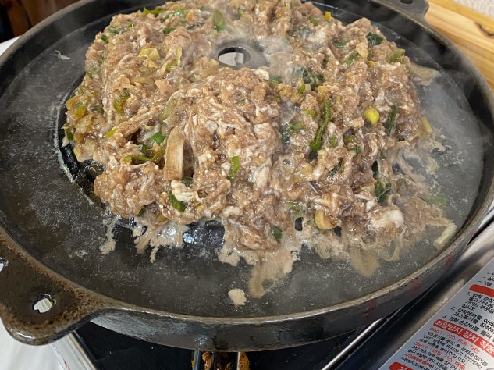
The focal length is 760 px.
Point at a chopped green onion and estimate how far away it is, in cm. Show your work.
Pixel: (322, 126)
Endpoints: (314, 153), (329, 99)
Span in the image = √((329 - 314)² + (153 - 99)²) = 56 px
Real span ≈ 3.8 cm
Depth = focal length × real span / span in the image = 760 × 3.8 / 56 = 51.6 cm
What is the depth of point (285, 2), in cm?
60.0
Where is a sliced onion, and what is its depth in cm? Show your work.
Pixel: (174, 155)
Endpoints: (172, 179), (176, 128)
Span in the image = √((176 - 172)² + (179 - 128)²) = 51 px
Real span ≈ 3.4 cm
Depth = focal length × real span / span in the image = 760 × 3.4 / 51 = 50.7 cm
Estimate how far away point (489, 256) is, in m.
0.582
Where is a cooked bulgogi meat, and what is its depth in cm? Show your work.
Pixel: (257, 126)
Endpoints: (83, 80), (438, 201)
Span in the image = √((438 - 83)² + (201 - 80)²) = 375 px
Real span ≈ 25.7 cm
Depth = focal length × real span / span in the image = 760 × 25.7 / 375 = 52.1 cm
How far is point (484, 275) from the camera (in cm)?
56.6
